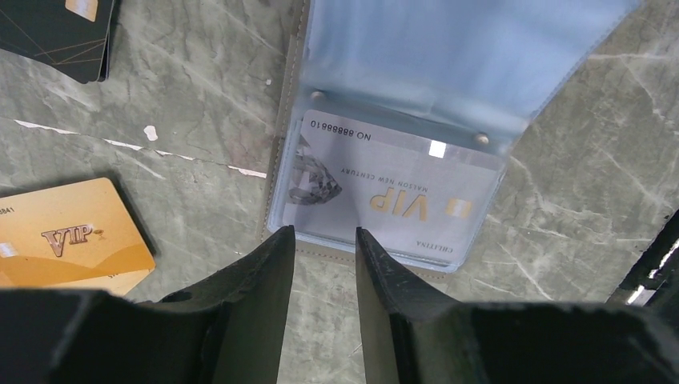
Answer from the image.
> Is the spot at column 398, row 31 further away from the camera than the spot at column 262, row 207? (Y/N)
N.
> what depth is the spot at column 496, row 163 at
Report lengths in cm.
14.5 centimetres.
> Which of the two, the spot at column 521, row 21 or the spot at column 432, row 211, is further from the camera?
The spot at column 432, row 211.
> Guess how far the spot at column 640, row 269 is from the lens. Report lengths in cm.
18.5 centimetres.
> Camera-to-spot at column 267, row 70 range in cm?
14.4 centimetres.
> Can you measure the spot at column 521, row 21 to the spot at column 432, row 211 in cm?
7.9 centimetres.
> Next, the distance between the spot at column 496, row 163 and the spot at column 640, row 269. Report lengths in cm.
11.7 centimetres.
